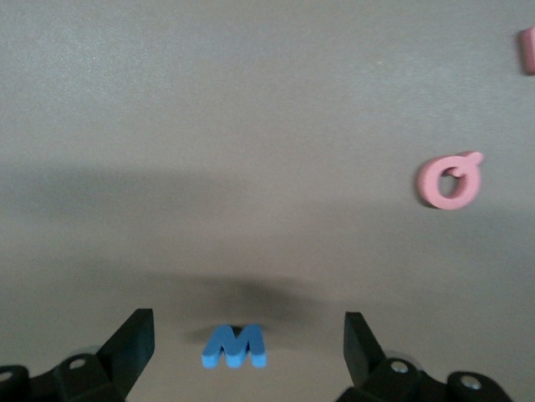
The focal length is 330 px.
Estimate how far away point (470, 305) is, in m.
0.211
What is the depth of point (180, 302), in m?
0.216
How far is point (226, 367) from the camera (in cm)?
22.5
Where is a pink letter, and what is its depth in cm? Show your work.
Position in the image: (461, 167)
Edges: (418, 180), (480, 180)
Size in pixels = 480 - 418 = 62 px
Real size ≈ 3.5 cm
Depth = focal length · real size / size in pixels = 330 · 3.5 / 62 = 18.6 cm
